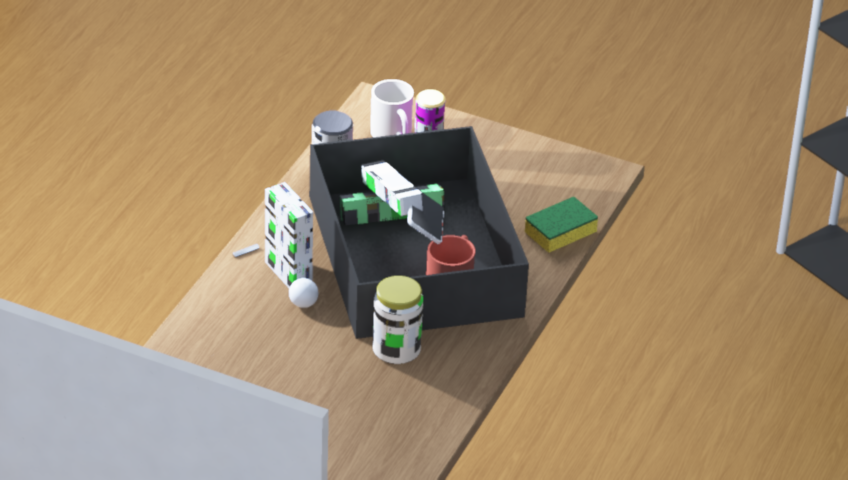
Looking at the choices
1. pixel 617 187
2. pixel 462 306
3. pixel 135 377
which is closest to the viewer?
pixel 135 377

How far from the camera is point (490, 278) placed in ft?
15.69

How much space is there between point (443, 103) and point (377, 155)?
6.33 inches

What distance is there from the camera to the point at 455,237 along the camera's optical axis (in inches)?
191.80

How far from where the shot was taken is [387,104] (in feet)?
16.98

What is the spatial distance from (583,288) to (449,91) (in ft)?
2.63

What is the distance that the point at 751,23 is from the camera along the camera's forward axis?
720.6 centimetres

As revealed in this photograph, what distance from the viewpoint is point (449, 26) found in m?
7.14

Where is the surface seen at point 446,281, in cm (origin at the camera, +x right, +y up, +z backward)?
(3.8, -7.0, -476.4)

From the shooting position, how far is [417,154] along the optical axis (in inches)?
200.35

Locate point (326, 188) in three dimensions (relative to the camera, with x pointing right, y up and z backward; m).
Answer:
(-0.171, 0.090, -4.924)

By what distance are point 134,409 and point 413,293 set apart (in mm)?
780

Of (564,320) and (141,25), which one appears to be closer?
(564,320)

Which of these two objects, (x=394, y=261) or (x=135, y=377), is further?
(x=394, y=261)

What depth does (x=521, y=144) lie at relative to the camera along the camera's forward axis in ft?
17.21

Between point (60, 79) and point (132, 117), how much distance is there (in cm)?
24.0

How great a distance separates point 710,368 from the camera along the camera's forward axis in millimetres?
6159
